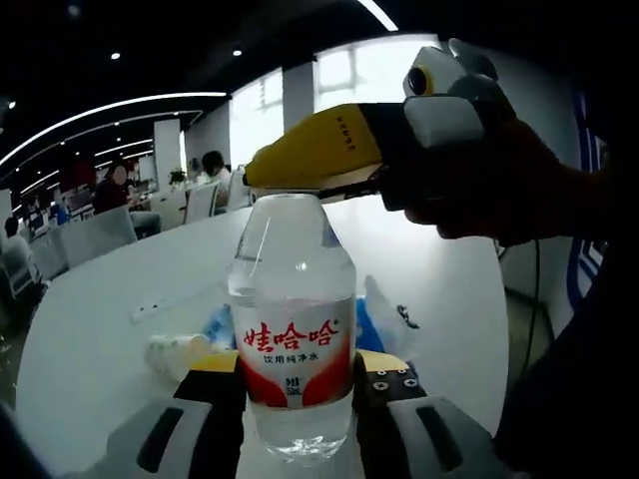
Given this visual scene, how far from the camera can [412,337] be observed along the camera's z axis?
273 millimetres

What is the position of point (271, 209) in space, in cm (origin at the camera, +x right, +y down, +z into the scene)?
(-1.7, -1.8, 8.6)

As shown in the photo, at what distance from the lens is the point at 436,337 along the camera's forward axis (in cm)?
26.5

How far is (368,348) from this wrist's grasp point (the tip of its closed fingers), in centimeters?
12.5

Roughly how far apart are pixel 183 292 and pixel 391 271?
17.98 inches

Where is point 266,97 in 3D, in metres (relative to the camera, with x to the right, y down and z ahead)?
(-0.716, -2.494, 2.662)

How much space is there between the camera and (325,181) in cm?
7.1

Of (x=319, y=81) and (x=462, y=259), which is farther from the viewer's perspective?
(x=319, y=81)

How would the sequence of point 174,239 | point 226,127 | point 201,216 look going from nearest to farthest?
point 174,239 → point 201,216 → point 226,127

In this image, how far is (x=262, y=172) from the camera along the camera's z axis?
0.241ft

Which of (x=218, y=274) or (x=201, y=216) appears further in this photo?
(x=201, y=216)

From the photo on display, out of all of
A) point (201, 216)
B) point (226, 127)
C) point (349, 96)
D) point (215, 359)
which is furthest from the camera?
point (226, 127)

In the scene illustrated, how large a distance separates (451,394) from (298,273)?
265mm

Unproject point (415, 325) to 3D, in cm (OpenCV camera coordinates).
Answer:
(16.6, 11.5, 29.2)

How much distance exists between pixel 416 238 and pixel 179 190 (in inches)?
113.89

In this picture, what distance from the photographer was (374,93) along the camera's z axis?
1.67 meters

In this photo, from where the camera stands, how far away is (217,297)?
15.08 inches

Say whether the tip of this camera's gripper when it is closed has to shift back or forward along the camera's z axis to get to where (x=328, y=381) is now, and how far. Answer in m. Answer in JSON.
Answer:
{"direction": "back", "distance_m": 0.049}

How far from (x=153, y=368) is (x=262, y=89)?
148.89 inches

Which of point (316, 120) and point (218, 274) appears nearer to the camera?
point (316, 120)

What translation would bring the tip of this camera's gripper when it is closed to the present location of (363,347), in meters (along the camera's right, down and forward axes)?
(0.062, 0.056, 0.093)

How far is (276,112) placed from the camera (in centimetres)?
267.7

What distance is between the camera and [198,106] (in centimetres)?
330.4

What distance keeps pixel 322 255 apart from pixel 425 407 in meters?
0.07

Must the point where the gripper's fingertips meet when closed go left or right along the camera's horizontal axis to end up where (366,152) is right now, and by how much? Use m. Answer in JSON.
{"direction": "right", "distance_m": 0.022}

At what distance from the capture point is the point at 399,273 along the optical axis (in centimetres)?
42.6

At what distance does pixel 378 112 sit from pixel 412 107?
0.01m
